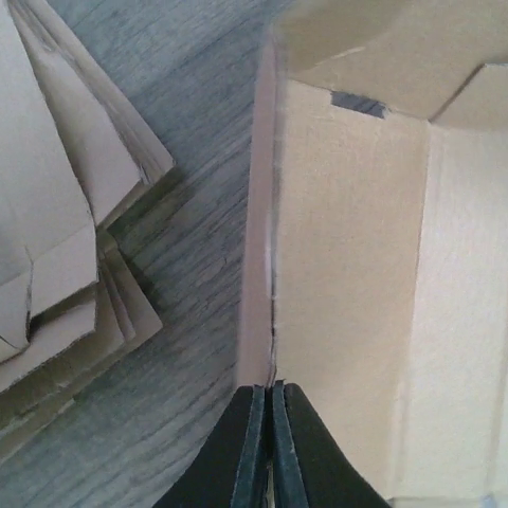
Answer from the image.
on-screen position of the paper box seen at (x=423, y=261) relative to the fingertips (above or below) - above
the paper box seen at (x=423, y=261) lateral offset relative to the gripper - 0.077 m right
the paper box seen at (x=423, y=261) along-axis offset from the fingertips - 0.112 m
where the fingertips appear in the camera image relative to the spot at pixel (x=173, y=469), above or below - above
